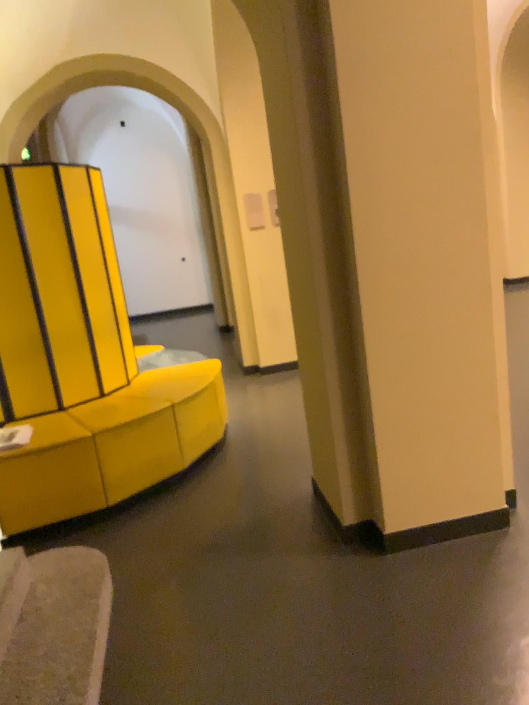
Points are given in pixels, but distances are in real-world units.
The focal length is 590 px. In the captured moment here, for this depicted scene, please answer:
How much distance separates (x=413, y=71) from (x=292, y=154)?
54cm

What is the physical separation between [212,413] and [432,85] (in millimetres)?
2318

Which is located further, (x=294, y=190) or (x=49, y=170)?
(x=49, y=170)

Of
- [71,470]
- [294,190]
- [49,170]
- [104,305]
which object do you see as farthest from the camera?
[104,305]

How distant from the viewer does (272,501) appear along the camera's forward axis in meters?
3.09

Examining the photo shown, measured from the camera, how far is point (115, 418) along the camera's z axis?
3.20 metres

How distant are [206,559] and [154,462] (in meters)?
0.88

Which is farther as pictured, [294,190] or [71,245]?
[71,245]

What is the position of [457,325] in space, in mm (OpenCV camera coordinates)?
(775, -79, 2367)

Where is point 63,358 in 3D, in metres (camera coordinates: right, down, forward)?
(-1.20, 0.08, 3.56)

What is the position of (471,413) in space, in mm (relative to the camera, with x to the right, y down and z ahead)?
(859, 282, 2449)

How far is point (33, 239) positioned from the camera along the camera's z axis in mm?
3393

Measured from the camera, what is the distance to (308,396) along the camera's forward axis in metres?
2.89

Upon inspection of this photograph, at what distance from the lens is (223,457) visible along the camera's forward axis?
379 cm

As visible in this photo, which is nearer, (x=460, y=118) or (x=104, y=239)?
(x=460, y=118)

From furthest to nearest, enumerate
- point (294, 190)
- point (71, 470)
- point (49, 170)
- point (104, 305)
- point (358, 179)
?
point (104, 305)
point (49, 170)
point (71, 470)
point (294, 190)
point (358, 179)

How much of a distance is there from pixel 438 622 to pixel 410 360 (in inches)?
37.3

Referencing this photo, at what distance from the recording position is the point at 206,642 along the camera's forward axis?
2100 millimetres

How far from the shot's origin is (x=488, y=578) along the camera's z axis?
2229 mm

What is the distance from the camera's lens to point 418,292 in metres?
2.31

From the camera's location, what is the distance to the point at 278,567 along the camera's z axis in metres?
2.48

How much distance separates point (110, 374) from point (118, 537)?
1245 millimetres

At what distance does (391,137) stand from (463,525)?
63.8 inches
